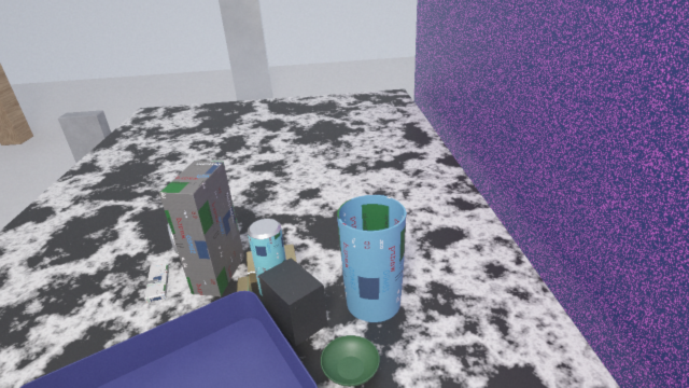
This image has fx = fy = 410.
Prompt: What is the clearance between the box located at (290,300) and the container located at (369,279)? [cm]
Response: 4.0

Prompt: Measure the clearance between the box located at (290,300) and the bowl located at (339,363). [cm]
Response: 4.3

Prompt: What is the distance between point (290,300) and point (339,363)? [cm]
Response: 11.4

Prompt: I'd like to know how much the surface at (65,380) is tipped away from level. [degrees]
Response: 90

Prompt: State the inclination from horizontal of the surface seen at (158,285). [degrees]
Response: 1

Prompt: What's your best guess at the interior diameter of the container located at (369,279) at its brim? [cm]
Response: 9.4

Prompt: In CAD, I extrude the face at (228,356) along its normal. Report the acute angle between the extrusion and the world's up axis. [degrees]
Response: 0

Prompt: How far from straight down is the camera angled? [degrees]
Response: 60

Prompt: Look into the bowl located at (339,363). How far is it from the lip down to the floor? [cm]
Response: 1.9

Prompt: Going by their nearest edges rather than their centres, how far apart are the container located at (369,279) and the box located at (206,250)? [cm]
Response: 21.3

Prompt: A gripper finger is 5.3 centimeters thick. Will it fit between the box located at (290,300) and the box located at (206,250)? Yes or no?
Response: yes

